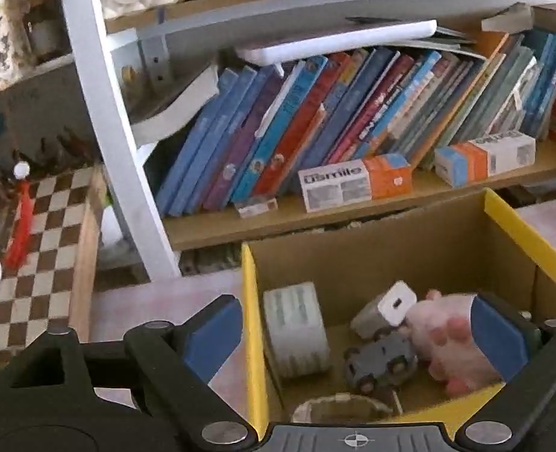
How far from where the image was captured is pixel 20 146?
30.59 inches

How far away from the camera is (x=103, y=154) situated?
501 millimetres

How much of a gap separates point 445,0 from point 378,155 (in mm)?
293

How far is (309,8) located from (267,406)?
595 mm

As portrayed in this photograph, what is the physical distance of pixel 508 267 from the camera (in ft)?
1.217

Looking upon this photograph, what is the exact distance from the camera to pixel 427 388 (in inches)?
13.38

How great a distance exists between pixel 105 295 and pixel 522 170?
60.3cm

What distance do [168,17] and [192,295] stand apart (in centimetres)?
32.3

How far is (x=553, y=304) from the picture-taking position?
298 millimetres

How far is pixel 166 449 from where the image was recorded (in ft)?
0.196

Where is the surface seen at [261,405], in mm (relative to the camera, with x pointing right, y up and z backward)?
(-13, -106, -252)

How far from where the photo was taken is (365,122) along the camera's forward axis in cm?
58.4

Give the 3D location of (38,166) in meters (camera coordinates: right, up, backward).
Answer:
(-0.394, 0.087, -0.656)

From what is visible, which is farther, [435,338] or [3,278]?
[3,278]

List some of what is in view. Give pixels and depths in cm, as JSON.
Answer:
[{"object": "tape roll", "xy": [296, 337], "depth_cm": 34.7}, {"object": "pink plush pig", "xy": [449, 333], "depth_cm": 31.5}, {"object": "cardboard box", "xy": [512, 216], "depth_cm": 34.3}, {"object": "grey toy car", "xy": [377, 364], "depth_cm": 33.5}, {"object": "white charger", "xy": [384, 307], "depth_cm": 37.5}]

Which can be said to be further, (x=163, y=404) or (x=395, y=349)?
(x=395, y=349)

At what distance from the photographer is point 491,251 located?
0.398 m

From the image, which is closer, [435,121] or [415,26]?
[415,26]
